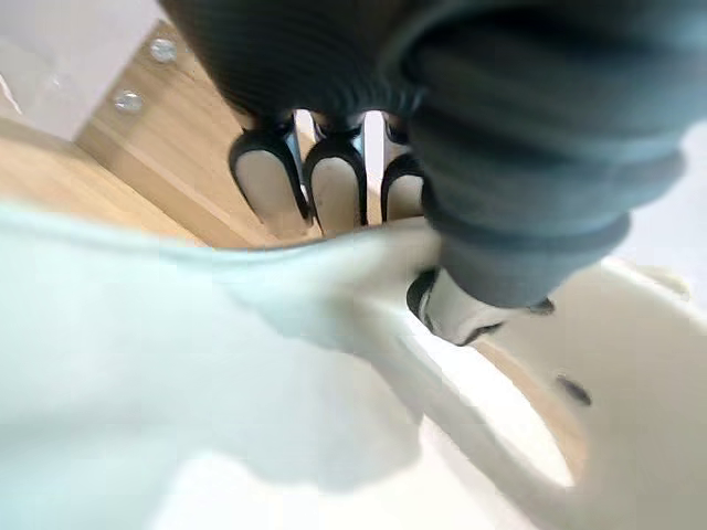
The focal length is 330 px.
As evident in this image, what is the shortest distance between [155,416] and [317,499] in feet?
0.113

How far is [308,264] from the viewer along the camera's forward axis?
0.316 feet

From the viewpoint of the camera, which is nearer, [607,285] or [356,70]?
[356,70]

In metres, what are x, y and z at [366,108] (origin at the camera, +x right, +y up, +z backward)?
(0.000, 0.028, -0.056)

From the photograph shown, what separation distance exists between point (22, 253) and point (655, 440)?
18.6 centimetres

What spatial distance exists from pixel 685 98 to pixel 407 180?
0.157 feet

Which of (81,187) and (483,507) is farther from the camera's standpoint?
(81,187)

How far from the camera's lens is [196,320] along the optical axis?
0.284 ft

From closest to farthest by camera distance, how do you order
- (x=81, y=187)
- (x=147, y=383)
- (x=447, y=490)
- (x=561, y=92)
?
(x=561, y=92), (x=147, y=383), (x=447, y=490), (x=81, y=187)

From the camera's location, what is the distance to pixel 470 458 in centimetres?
11.6

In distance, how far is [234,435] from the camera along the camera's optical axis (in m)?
0.060

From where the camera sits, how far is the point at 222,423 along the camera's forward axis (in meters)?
0.062

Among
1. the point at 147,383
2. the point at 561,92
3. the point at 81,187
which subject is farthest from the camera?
the point at 81,187

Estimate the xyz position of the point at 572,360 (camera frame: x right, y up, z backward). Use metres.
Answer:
(0.065, -0.027, -0.106)

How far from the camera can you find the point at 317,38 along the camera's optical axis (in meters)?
0.043

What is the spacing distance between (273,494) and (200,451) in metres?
0.014

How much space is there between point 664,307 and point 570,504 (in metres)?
0.087

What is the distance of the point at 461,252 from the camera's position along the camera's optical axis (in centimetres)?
6.1

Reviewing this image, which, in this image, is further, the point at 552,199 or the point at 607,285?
the point at 607,285

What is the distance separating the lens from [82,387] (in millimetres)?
64

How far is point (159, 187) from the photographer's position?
18.3 centimetres

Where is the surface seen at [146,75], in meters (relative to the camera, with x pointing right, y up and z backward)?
(-0.118, 0.108, -0.181)
